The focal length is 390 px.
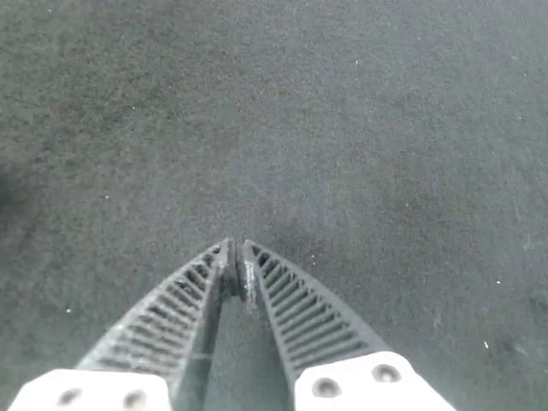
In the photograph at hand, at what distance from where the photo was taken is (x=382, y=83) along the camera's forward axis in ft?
0.712

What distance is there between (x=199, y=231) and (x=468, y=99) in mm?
172

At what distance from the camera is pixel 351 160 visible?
0.644 ft

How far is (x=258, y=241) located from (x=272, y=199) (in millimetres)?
22

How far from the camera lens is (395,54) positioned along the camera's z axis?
8.92 inches

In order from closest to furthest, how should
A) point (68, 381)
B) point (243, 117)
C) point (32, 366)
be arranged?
1. point (68, 381)
2. point (32, 366)
3. point (243, 117)

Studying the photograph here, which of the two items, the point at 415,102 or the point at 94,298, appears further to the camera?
the point at 415,102

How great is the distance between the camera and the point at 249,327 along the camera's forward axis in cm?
15.0

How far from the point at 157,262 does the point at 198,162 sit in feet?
0.161

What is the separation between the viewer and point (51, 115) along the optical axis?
0.172 meters

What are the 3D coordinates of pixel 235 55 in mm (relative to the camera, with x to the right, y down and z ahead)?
(-25, -79, 203)

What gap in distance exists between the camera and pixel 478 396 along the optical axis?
17.0cm

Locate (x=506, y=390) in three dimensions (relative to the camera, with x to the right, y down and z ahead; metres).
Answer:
(0.100, 0.083, 0.173)

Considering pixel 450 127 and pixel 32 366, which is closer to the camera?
pixel 32 366

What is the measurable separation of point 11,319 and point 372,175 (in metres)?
0.166

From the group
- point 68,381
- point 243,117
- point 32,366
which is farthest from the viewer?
point 243,117

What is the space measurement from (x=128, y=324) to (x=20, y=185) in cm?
10.4

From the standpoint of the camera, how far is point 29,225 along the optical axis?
6.11 inches

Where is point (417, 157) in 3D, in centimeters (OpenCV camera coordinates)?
(7.1, -2.5, 20.5)

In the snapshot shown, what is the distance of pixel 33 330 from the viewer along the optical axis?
14.3cm

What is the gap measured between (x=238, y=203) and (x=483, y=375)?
13.4 cm

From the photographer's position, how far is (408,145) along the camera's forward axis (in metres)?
0.207

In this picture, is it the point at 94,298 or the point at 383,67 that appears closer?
the point at 94,298
